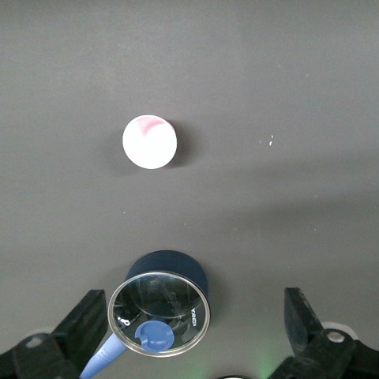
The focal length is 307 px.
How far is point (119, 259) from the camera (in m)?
0.573
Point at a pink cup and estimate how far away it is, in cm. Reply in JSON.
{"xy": [149, 143], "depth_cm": 44.9}
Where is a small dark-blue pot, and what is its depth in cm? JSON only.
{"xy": [168, 288], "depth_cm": 52.6}
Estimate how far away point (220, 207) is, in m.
0.547
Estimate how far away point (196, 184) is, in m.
0.533
